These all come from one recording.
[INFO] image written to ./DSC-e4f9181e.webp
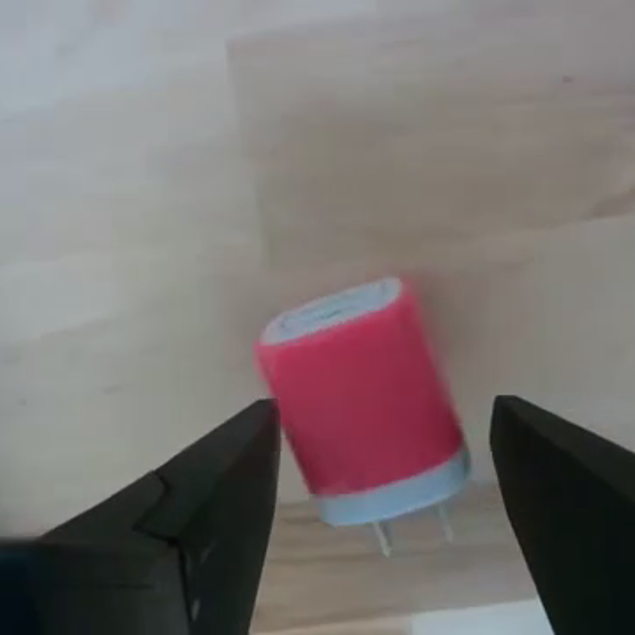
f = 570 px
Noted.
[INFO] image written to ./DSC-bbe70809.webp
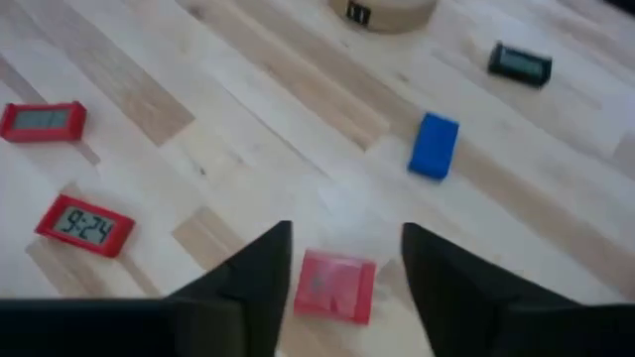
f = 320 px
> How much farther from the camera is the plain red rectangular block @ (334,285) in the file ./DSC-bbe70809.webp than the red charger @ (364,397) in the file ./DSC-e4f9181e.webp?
14.0 cm.
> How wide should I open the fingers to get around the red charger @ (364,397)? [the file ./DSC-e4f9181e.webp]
3.0 cm.
